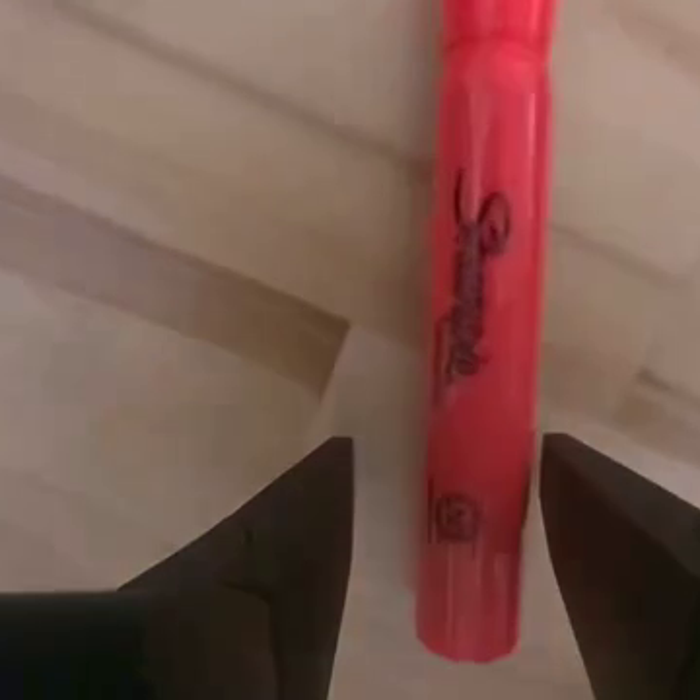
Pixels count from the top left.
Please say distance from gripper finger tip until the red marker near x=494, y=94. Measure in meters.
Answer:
0.059 m.
